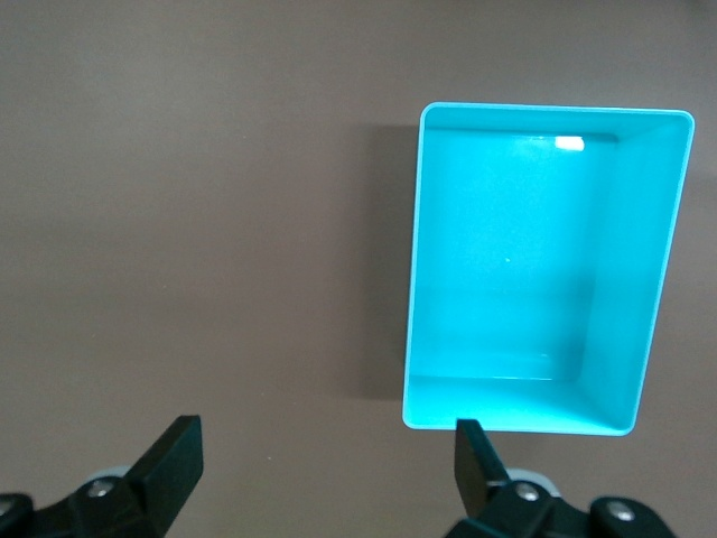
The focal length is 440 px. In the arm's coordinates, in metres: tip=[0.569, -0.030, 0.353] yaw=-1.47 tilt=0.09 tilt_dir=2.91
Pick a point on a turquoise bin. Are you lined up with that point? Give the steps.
Turquoise bin: pixel (546, 204)
Where the gripper would land: (357, 260)
Error right in the picture ≈ 0.214 m
Error up in the picture ≈ 0.063 m
Picture right, in the arm's axes = (cos(yaw), sin(yaw)) = (cos(-1.47), sin(-1.47)) = (0.101, -0.995)
Picture up, in the arm's axes = (-sin(yaw), cos(yaw)) = (0.995, 0.101)
Move = error right × picture right + error up × picture up = 0.214 × (0.101, -0.995) + 0.063 × (0.995, 0.101) = (0.084, -0.207) m
New position = tip + move = (0.569, -0.030) + (0.084, -0.207) = (0.653, -0.237) m
Length of the move = √(0.084² + (-0.207)²) = 0.223 m
Lined up (within 0.02 m)? 0.223 ≥ 0.02, so no
